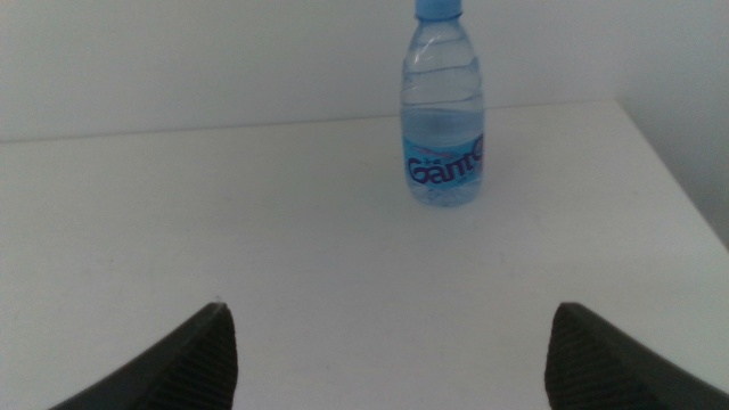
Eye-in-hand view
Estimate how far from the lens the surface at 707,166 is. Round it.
24in

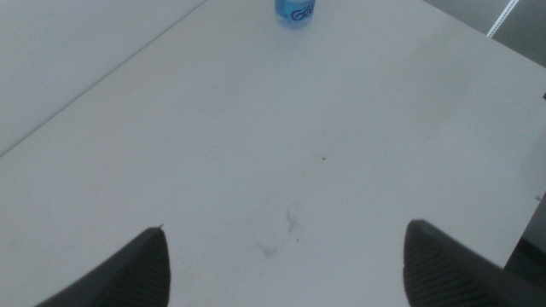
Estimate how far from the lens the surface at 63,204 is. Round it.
20in

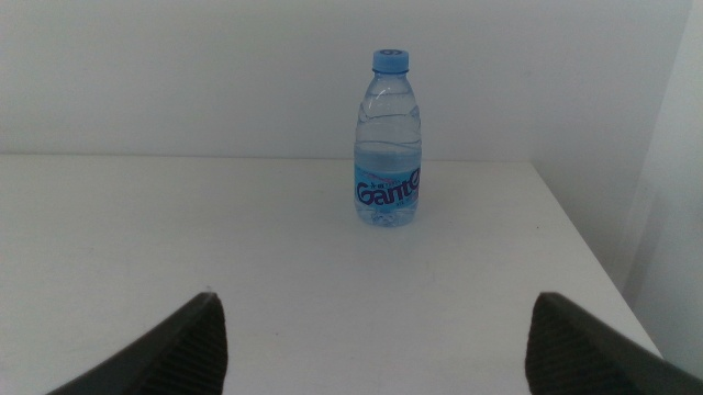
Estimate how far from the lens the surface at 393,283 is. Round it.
16in

